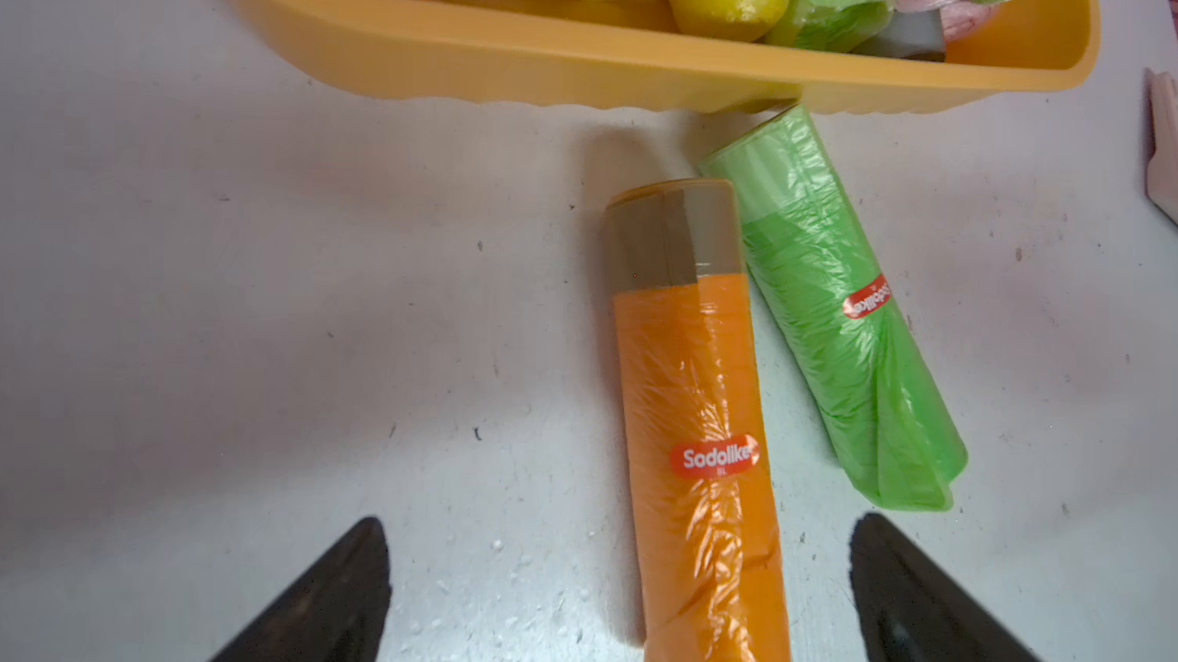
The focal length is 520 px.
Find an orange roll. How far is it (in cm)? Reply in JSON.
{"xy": [717, 656], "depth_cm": 14.6}
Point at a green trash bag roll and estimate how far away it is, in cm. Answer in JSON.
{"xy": [899, 448], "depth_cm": 18.8}
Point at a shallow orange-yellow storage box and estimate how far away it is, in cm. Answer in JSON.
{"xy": [526, 43], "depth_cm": 11.0}
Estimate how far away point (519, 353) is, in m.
0.174
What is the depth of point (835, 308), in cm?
19.3
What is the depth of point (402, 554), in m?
0.151
